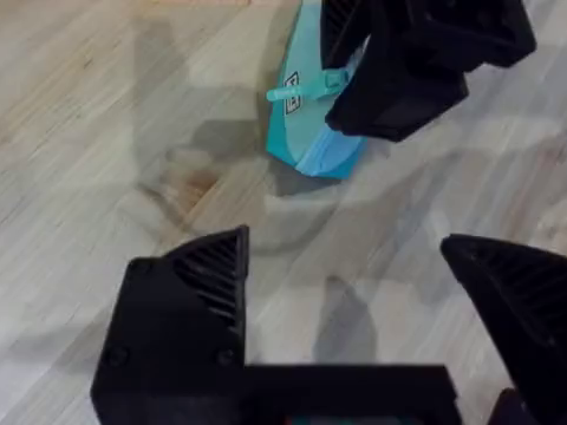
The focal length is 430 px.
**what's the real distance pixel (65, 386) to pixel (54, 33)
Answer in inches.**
roughly 11.1 inches

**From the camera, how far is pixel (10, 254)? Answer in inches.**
roughly 11.2 inches

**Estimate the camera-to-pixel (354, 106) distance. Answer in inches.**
roughly 9.1 inches

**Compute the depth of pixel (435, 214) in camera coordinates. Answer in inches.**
roughly 15.8 inches

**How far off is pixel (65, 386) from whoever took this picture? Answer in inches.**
roughly 10.5 inches

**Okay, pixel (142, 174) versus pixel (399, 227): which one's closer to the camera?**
pixel (142, 174)

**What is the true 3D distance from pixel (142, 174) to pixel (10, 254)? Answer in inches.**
roughly 4.3 inches

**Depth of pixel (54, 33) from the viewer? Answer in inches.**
roughly 13.9 inches

